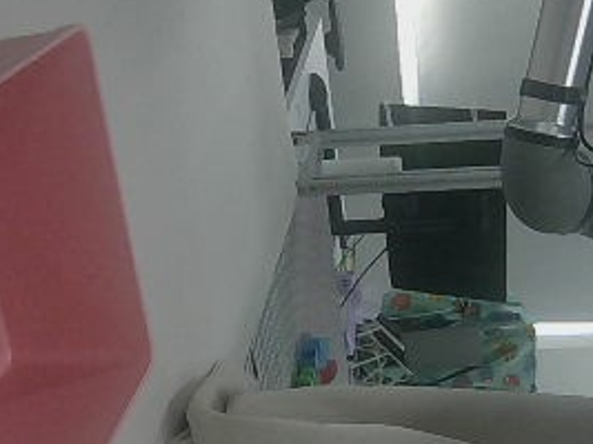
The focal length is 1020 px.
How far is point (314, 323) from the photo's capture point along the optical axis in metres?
1.96

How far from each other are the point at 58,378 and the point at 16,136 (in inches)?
6.52

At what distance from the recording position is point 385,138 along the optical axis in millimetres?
2056

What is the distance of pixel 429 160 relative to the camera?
2.37m

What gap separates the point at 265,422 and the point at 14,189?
1.412 ft

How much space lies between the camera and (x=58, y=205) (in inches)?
26.56

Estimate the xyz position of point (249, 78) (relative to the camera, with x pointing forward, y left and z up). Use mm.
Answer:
(1524, 68, 211)

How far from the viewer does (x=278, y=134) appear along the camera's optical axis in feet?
5.61

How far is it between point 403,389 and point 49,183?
0.56m

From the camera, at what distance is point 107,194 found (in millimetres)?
667

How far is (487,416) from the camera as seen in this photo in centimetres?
107.7

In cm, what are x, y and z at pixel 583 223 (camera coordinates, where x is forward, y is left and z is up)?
(132.9, -37.7, -0.1)

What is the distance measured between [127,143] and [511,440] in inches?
19.75

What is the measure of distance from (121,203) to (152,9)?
468mm

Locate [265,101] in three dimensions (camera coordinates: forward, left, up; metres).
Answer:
(1.623, 0.048, 0.190)

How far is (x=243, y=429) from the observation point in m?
1.02

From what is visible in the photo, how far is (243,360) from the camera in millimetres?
1384

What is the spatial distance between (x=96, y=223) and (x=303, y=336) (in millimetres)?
1197
